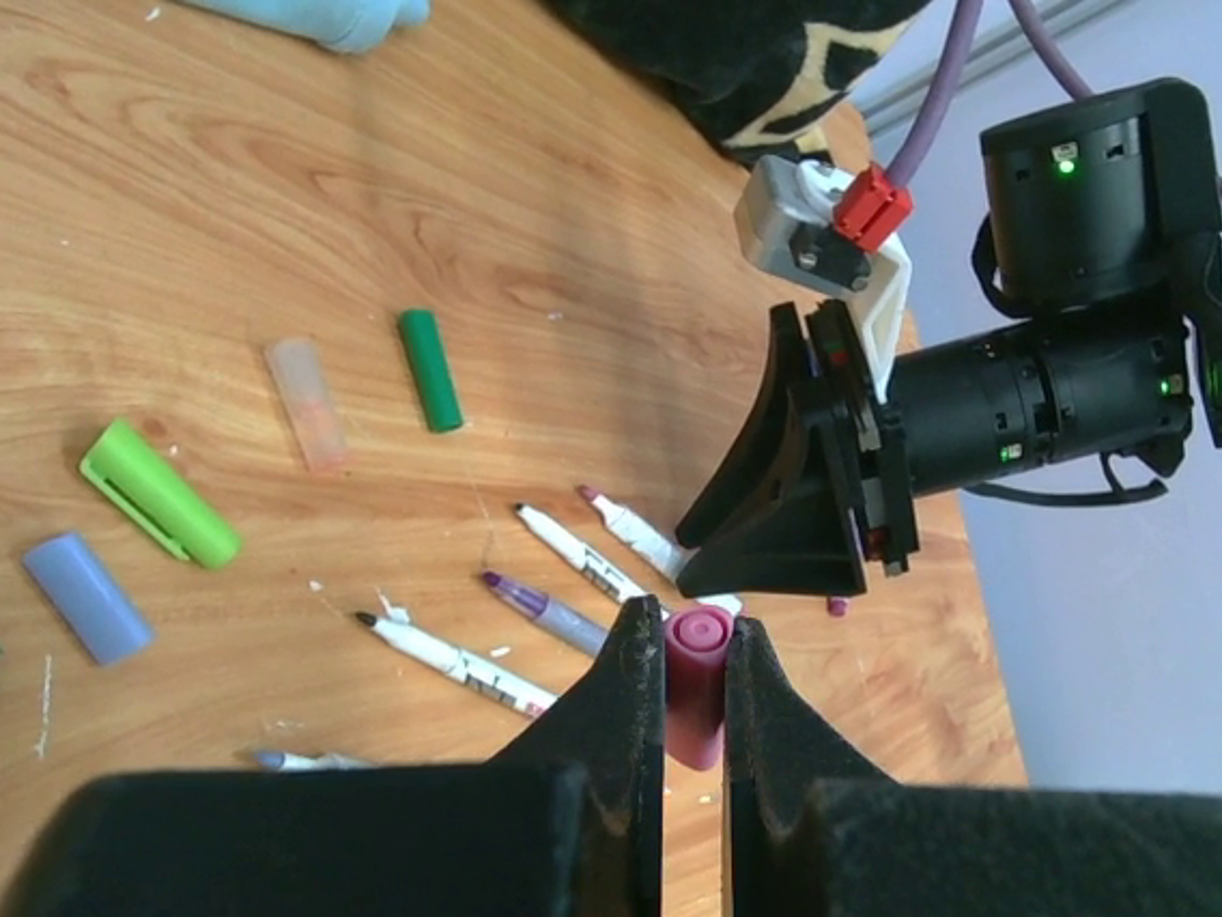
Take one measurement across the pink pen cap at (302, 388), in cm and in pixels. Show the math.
Actual size ≈ 4.0 cm
Edges: (286, 339), (330, 469)
Apparent size = √((330 - 286)² + (469 - 339)²) = 137 px
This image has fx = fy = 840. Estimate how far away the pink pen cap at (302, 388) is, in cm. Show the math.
Depth = focal length × actual size / apparent size = 840 × 4.0 / 137 = 24.5 cm
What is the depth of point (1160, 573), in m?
0.748
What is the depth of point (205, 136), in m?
0.248
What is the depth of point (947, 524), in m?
0.740
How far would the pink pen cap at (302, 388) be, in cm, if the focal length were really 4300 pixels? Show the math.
Depth = focal length × actual size / apparent size = 4300 × 4.0 / 137 = 125.5 cm
